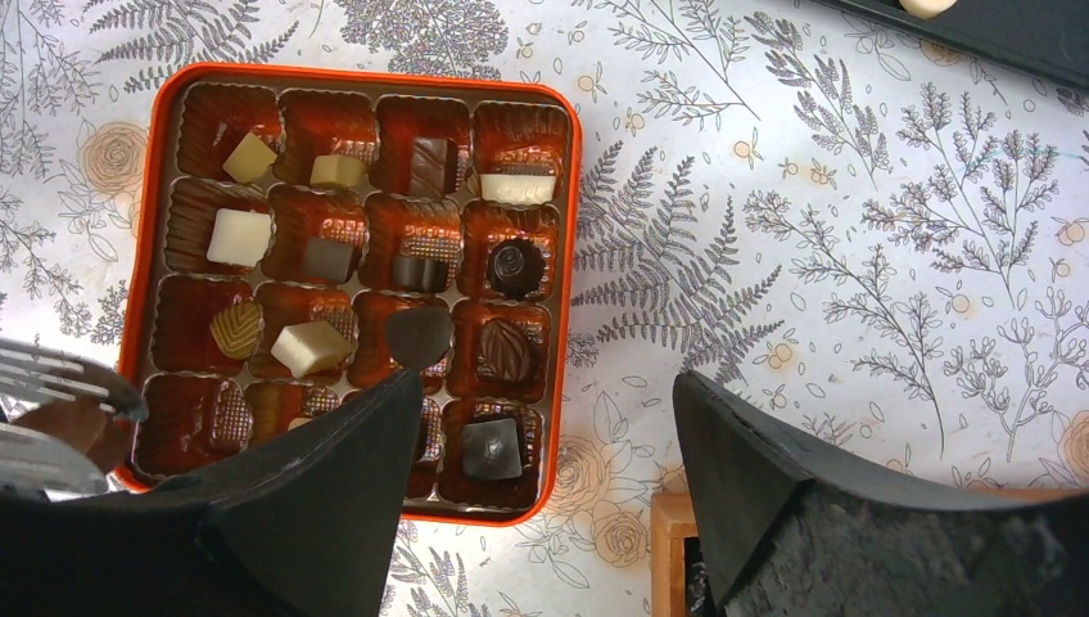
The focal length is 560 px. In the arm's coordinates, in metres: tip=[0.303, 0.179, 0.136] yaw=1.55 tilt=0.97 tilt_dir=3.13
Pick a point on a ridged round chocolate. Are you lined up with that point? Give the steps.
Ridged round chocolate: pixel (515, 262)
Where the gripper would land if it went straight down: (553, 378)
Offset right in the picture ≈ -0.019 m
Offset up in the picture ≈ 0.055 m
Picture right, in the arm's axes = (cos(yaw), sin(yaw)) = (cos(1.55), sin(1.55)) = (0.021, 1.000)
Picture up, in the arm's axes = (-sin(yaw), cos(yaw)) = (-1.000, 0.021)
Move = offset right × picture right + offset up × picture up = -0.019 × (0.021, 1.000) + 0.055 × (-1.000, 0.021) = (-0.055, -0.018) m
New position = tip + move = (0.303, 0.179) + (-0.055, -0.018) = (0.248, 0.161) m
Length of the move = √((-0.055)² + (-0.018)²) = 0.058 m
Lined up (within 0.02 m)? 0.058 ≥ 0.02, so no
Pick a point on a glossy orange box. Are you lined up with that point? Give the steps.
Glossy orange box: pixel (225, 401)
Where the gripper would land if it went straight down: (553, 378)
Offset right in the picture ≈ -0.159 m
Offset up in the picture ≈ -0.011 m
Picture right, in the arm's axes = (cos(yaw), sin(yaw)) = (cos(1.55), sin(1.55)) = (0.021, 1.000)
Picture up, in the arm's axes = (-sin(yaw), cos(yaw)) = (-1.000, 0.021)
Move = offset right × picture right + offset up × picture up = -0.159 × (0.021, 1.000) + (-0.011) × (-1.000, 0.021) = (0.008, -0.159) m
New position = tip + move = (0.303, 0.179) + (0.008, -0.159) = (0.311, 0.020) m
Length of the move = √(0.008² + (-0.159)²) = 0.159 m
Lined up (within 0.02 m)? 0.159 ≥ 0.02, so no
